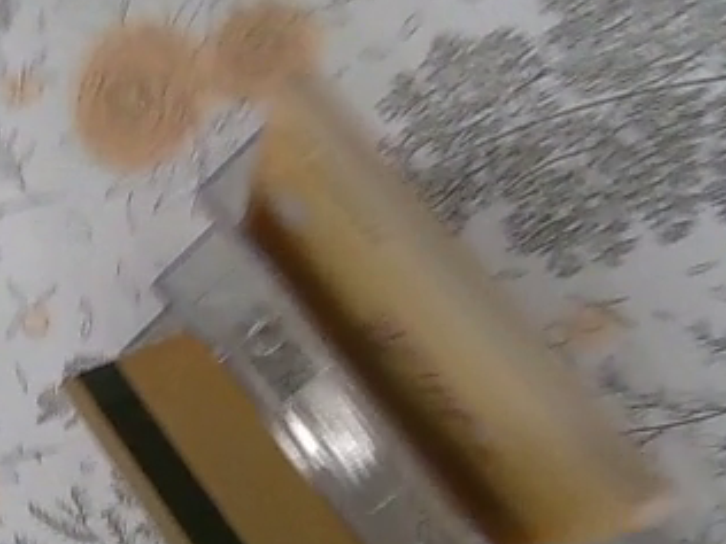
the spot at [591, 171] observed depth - 24 centimetres
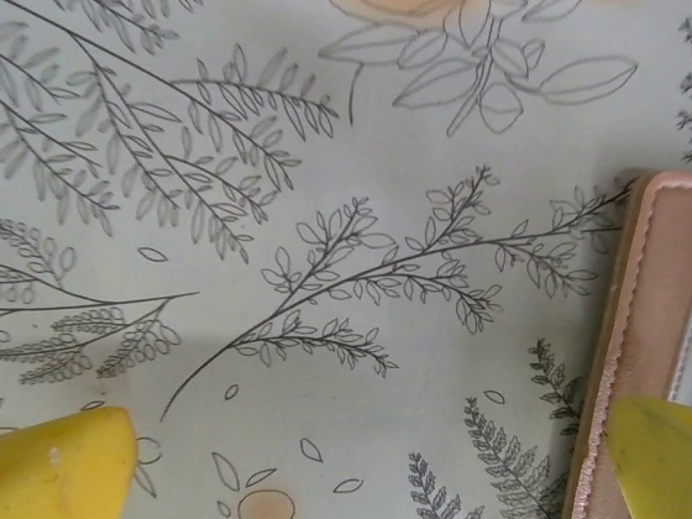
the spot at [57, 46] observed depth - 9 centimetres
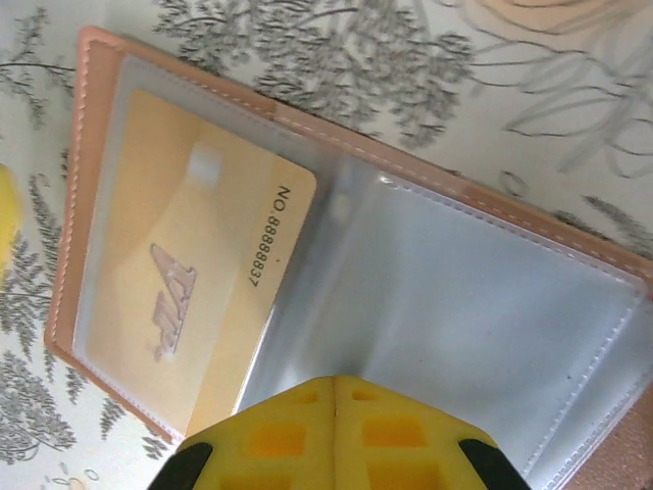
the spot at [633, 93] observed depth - 7 centimetres
